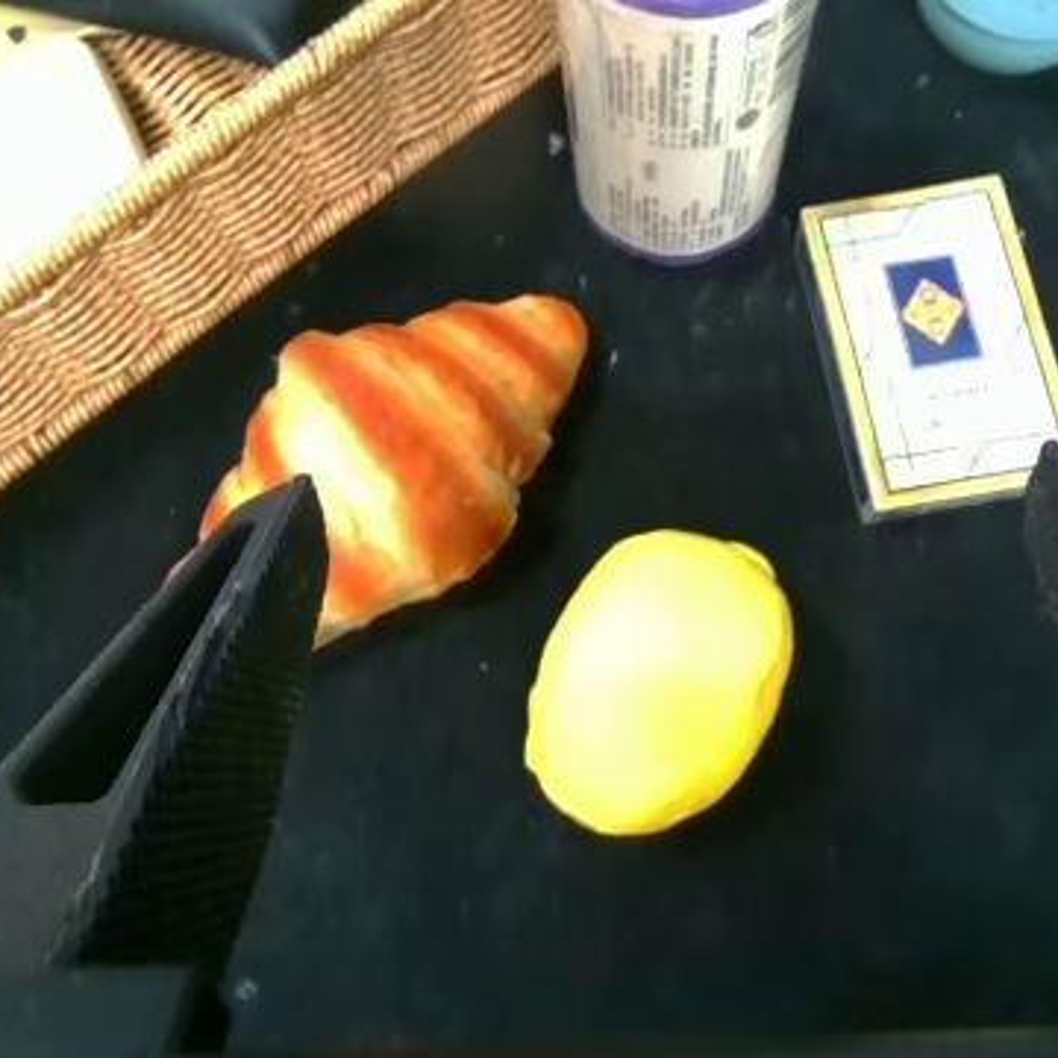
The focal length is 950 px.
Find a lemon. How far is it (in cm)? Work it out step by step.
Position in the image: (662, 683)
Edges: (588, 826), (730, 542)
Size in the image = √((730 − 588)² + (826 − 542)²) = 318 px
Actual size ≈ 7.6 cm
Distance from the camera = focal length × actual size ÷ size in the image = 950 × 7.6 ÷ 318 = 22.7 cm
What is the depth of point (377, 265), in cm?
31.1
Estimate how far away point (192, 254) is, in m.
0.277
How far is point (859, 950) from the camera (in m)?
0.251
